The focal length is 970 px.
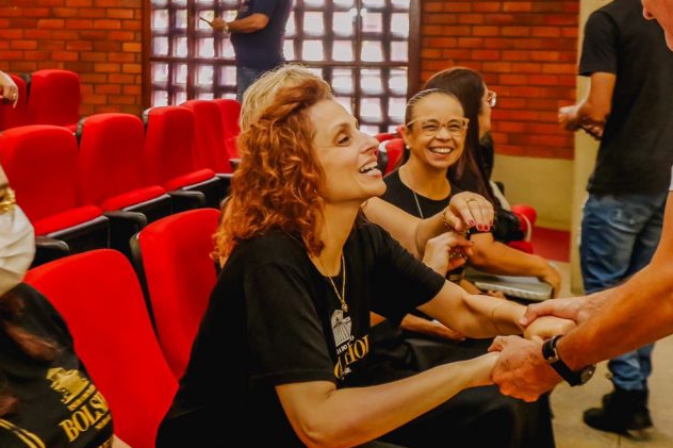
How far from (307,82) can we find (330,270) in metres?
0.41

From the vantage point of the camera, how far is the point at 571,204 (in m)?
7.02

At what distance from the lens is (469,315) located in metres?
2.27

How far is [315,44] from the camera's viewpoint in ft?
25.2

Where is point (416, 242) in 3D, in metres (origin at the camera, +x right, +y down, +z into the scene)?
(0.23, 0.05, 2.82)

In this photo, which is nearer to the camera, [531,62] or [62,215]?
[62,215]

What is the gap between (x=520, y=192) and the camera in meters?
7.13

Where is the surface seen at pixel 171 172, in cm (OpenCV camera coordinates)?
(-79, -24, 461)

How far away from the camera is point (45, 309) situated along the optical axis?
5.48 feet

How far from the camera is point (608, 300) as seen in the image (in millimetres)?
1758

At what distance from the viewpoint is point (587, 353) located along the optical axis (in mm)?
1749

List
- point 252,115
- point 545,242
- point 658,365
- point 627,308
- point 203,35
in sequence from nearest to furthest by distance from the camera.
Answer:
point 627,308, point 252,115, point 658,365, point 545,242, point 203,35

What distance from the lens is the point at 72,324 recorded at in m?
1.87

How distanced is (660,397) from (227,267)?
253cm

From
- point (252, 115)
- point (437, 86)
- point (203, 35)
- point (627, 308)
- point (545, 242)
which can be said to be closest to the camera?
point (627, 308)

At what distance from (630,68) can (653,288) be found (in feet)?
6.63

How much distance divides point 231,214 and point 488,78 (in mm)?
5510

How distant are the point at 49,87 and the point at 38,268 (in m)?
4.97

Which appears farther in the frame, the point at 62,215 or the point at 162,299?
the point at 62,215

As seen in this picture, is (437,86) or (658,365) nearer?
(437,86)

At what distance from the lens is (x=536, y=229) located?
693 cm

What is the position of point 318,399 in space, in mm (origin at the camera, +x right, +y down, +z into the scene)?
(-31, 309, 1722)

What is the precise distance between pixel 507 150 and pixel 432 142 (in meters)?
4.30
